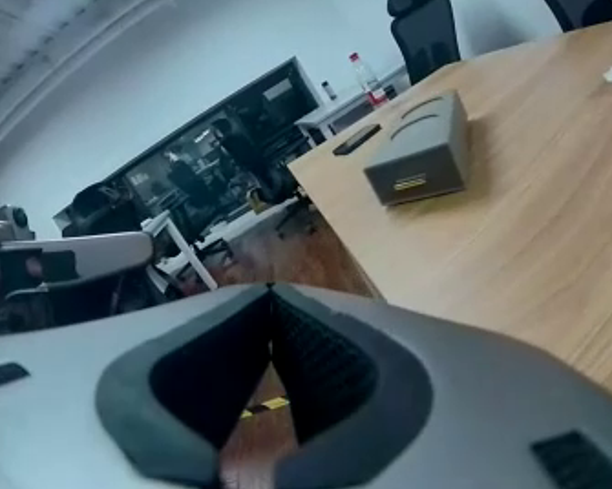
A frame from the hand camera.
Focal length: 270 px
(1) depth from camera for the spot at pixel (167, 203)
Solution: around 2940 millimetres
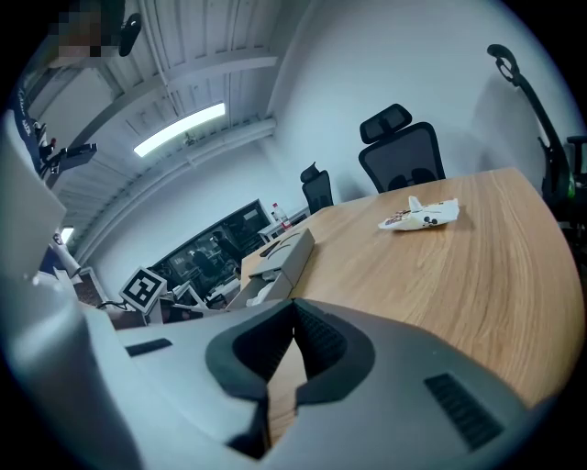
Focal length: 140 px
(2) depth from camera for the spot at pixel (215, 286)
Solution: around 2719 millimetres
